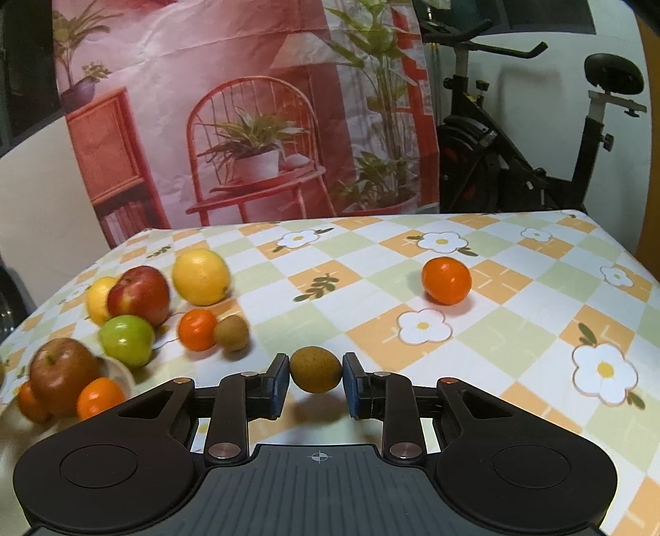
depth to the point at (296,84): 802mm
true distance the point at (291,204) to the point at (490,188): 771mm
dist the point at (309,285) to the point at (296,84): 812mm
